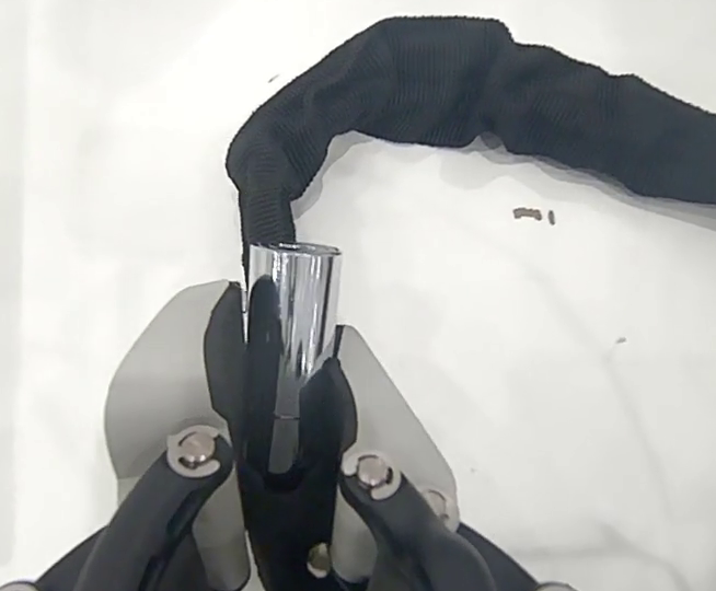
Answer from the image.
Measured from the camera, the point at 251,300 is 4.4 inches away.
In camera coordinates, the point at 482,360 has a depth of 5.2 inches.
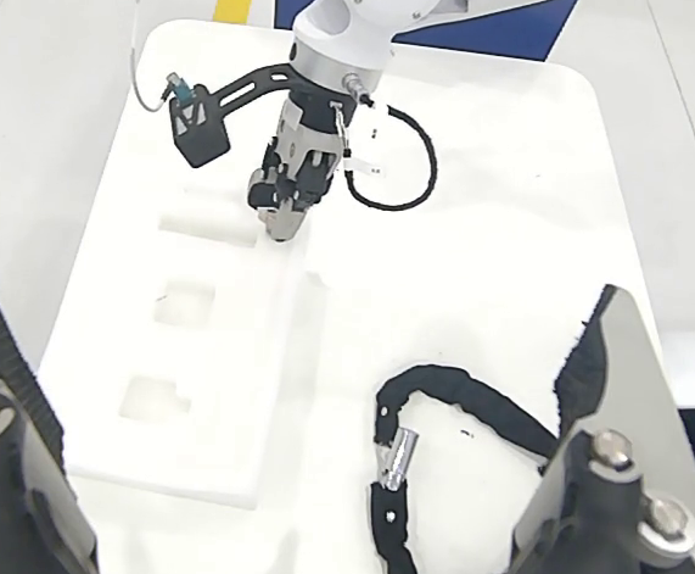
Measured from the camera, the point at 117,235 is 21.5 inches away.
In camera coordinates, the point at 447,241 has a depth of 25.2 inches.
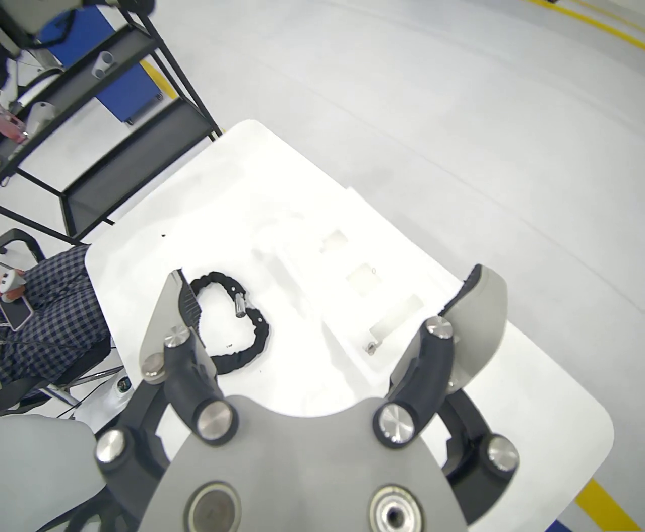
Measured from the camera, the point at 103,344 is 26.7 inches away.
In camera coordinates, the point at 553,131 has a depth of 45.5 inches.
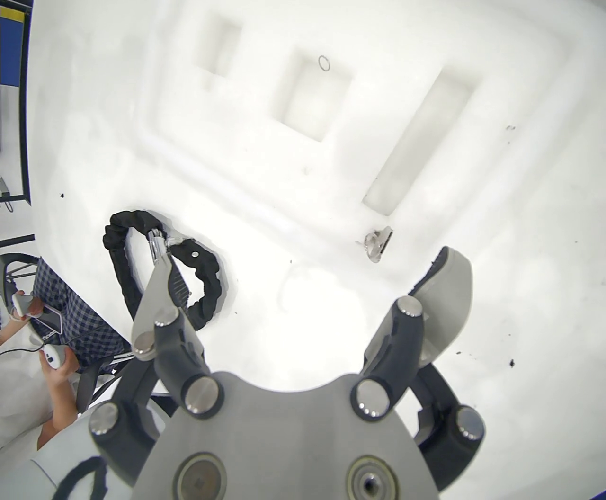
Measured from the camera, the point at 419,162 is 5.8 inches away.
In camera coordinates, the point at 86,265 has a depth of 16.4 inches.
